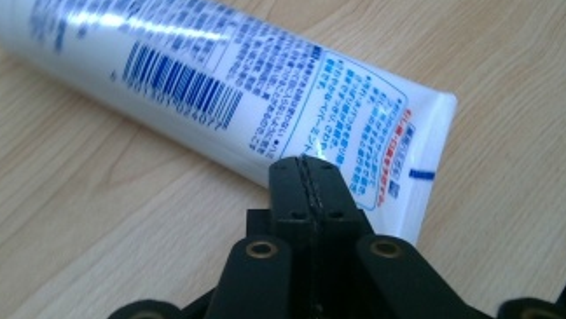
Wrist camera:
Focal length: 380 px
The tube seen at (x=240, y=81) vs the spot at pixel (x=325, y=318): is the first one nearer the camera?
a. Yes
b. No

b

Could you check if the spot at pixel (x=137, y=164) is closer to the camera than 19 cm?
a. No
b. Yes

b

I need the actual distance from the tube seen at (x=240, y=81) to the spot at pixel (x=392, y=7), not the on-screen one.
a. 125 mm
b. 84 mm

b

